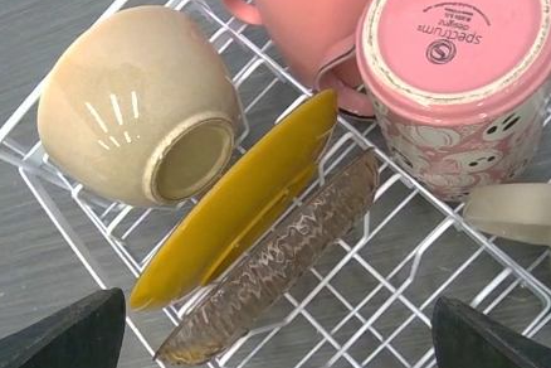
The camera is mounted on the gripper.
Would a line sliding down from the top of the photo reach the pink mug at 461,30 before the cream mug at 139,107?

yes

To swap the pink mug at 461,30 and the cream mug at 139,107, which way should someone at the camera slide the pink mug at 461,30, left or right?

left

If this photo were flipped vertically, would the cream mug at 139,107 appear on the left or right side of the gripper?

left

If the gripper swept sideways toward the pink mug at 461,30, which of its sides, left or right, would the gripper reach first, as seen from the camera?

left

